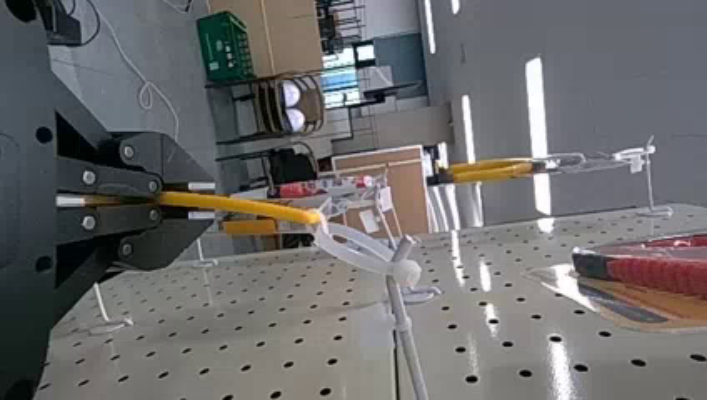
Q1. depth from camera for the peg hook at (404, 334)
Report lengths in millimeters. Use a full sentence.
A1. Relative to the camera, the peg hook at (404, 334) sits at a depth of 127 millimeters.

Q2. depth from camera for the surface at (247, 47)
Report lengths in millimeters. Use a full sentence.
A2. Relative to the camera, the surface at (247, 47) sits at a depth of 3322 millimeters.

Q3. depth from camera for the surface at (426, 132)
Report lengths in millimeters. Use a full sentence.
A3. Relative to the camera, the surface at (426, 132) sits at a depth of 6268 millimeters.

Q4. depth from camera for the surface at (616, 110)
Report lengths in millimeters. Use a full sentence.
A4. Relative to the camera, the surface at (616, 110) sits at a depth of 1975 millimeters.

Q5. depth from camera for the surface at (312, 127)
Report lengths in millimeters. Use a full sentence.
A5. Relative to the camera, the surface at (312, 127) sits at a depth of 3357 millimeters.

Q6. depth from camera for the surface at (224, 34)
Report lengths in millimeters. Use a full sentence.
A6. Relative to the camera, the surface at (224, 34) sits at a depth of 3056 millimeters.

